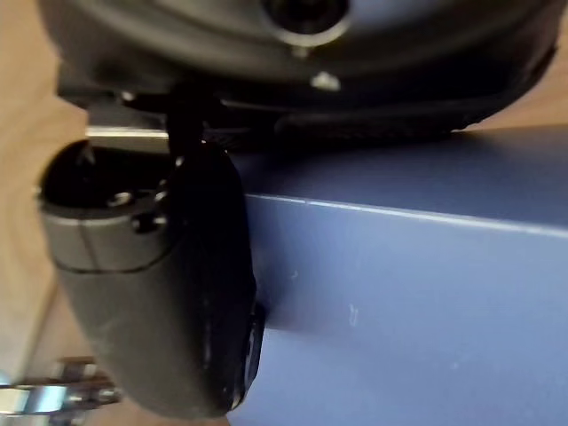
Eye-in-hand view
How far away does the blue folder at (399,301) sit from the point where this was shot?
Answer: 6 centimetres
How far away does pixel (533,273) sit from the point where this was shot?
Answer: 4 centimetres
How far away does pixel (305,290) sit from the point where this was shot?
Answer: 7 centimetres
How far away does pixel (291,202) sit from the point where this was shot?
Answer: 6 centimetres
